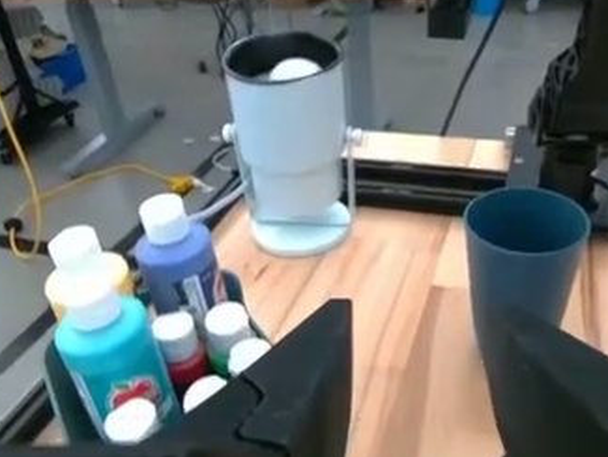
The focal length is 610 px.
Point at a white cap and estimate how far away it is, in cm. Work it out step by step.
Location: (163, 212)
Edges: (156, 195), (172, 241)
Apparent span = sqrt((172 - 156)^2 + (241 - 195)^2) = 49 px
Physical span ≈ 3.1 cm
Distance = focal length * physical span / apparent span = 610 * 3.1 / 49 = 38.6 cm
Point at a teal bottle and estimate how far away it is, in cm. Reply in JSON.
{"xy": [105, 345], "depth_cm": 32.6}
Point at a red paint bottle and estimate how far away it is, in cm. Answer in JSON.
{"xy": [176, 334], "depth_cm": 38.4}
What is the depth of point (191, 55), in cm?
372.7
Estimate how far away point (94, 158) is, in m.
2.704
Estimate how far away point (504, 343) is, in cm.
9.4
